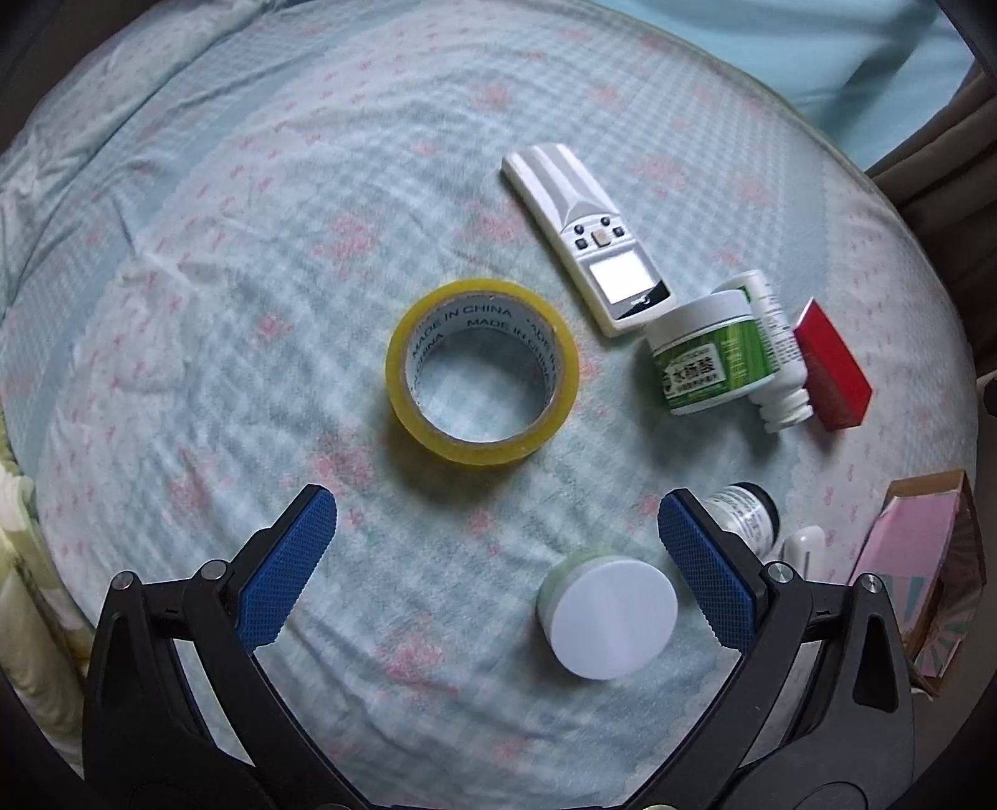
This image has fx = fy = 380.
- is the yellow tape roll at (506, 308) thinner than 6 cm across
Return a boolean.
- false
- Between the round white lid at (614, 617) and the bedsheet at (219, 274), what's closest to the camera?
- It looks like the round white lid is nearer.
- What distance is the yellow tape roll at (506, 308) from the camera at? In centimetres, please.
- Its depth is about 20.3 cm.
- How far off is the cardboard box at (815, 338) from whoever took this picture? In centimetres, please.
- It's 21.1 cm away.
